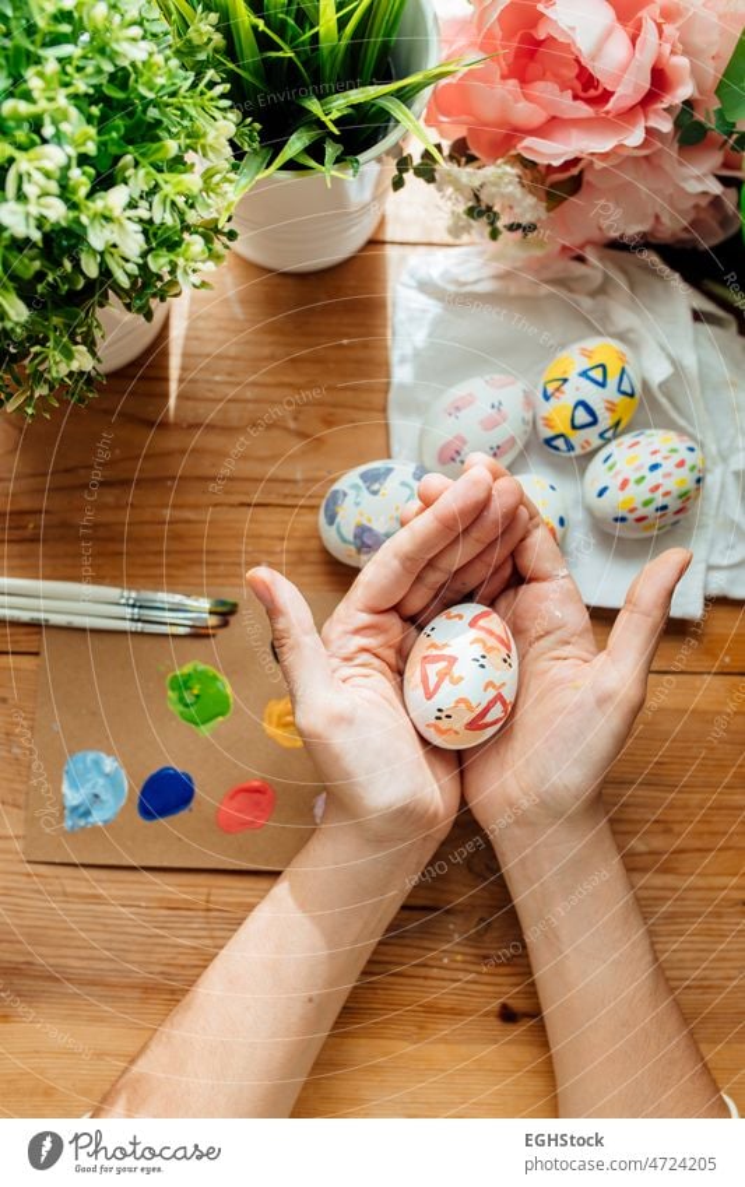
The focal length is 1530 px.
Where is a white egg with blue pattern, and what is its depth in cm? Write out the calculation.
Pixel: (366, 508)
Edge pixels: (330, 552), (406, 462)
Apparent span = √((406 − 330)² + (552 − 462)²) = 118 px
True span ≈ 5.1 cm
Distance from the camera = focal length × true span ÷ apparent span = 1530 × 5.1 ÷ 118 = 66.1 cm
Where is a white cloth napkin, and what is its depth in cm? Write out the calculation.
Pixel: (559, 313)
Edge pixels: (417, 255), (744, 523)
Apparent span = √((744 − 417)² + (523 − 255)²) = 423 px
True span ≈ 19.3 cm
Distance from the camera = focal length × true span ÷ apparent span = 1530 × 19.3 ÷ 423 = 69.8 cm
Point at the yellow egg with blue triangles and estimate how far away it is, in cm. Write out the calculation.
Pixel: (587, 396)
Edge pixels: (554, 452), (618, 341)
Apparent span = √((618 − 554)² + (452 − 341)²) = 128 px
True span ≈ 5.5 cm
Distance from the camera = focal length × true span ÷ apparent span = 1530 × 5.5 ÷ 128 = 65.7 cm
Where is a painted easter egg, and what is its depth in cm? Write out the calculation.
Pixel: (461, 677)
Edge pixels: (446, 748), (475, 603)
Apparent span = √((475 − 446)² + (748 − 603)²) = 148 px
True span ≈ 6.1 cm
Distance from the camera = focal length × true span ÷ apparent span = 1530 × 6.1 ÷ 148 = 63.1 cm
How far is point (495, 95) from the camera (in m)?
0.62
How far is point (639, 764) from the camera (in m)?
0.69
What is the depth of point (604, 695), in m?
0.63
